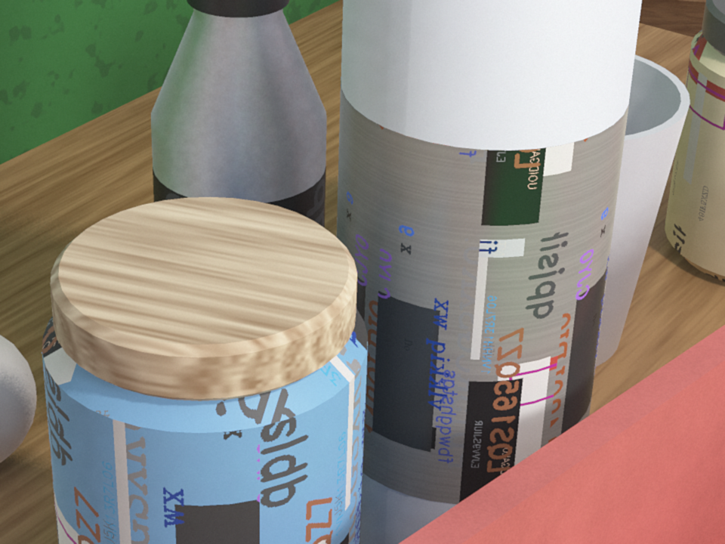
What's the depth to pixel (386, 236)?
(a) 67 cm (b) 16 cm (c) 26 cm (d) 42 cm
d
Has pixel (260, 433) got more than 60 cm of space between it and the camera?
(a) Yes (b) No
b
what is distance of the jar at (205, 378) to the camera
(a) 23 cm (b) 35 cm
b
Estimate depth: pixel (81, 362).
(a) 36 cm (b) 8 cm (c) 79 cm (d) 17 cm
a
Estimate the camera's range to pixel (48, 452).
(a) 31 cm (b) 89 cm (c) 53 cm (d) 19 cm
c
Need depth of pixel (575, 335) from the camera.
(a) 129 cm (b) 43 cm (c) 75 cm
b
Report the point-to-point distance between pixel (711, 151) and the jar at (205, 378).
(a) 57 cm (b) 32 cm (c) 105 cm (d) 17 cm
b
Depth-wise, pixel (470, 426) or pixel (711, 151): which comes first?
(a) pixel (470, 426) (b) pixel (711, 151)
a
